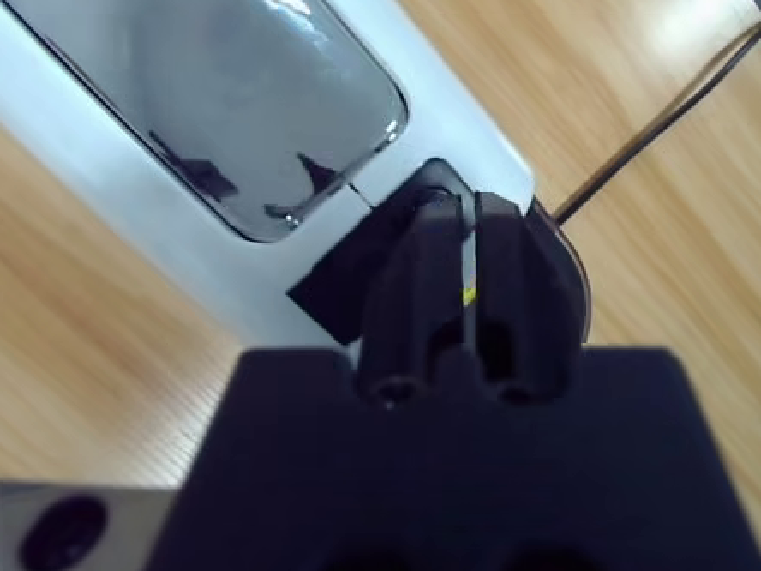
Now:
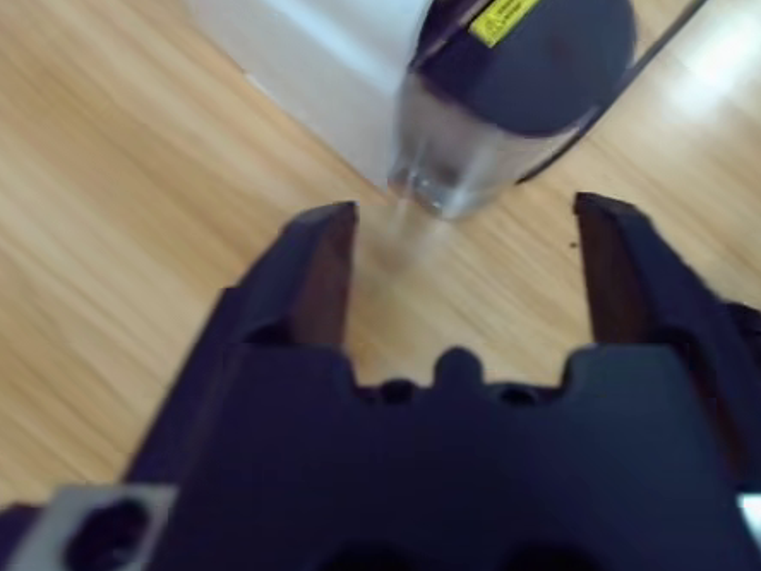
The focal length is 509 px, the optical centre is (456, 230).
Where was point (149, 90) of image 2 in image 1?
[19, 162]
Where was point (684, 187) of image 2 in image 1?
[625, 306]
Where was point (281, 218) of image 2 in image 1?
[180, 329]
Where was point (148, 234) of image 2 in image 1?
[20, 341]
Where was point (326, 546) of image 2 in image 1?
on the gripper
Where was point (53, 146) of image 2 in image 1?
out of view
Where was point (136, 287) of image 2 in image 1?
[9, 401]
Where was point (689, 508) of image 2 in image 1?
on the gripper
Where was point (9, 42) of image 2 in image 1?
out of view
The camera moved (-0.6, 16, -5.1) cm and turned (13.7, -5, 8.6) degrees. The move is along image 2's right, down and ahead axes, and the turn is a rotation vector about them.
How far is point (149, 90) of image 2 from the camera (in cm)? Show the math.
Same point in image 1: (19, 162)
Lens distortion: small
Corrected for the turn = (19, 162) rotated by (-13.7, 5, -8.6) degrees = (90, 344)
Shift in y = 344 - 90 = 254 px
Pixels from centre = 344 - 230 = 114 px
Depth = (focal length * move down - pixels from centre * move ahead) / shift = (509 * 16 - 114 * (-5.1)) / 254 = (8144 - (-581.4)) / 254 = 8725.4 / 254 = 34.4 cm
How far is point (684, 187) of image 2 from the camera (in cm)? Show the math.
Same point in image 1: (625, 306)
Lens distortion: small
Corrected for the turn = (625, 306) rotated by (-13.7, 5, -8.6) degrees = (709, 409)
Shift in y = 409 - 187 = 222 px
Pixels from centre = 409 - 230 = 179 px
Depth = (focal length * move down - pixels from centre * move ahead) / shift = (509 * 16 - 179 * (-5.1)) / 222 = (8144 - (-912.9)) / 222 = 9056.9 / 222 = 40.8 cm
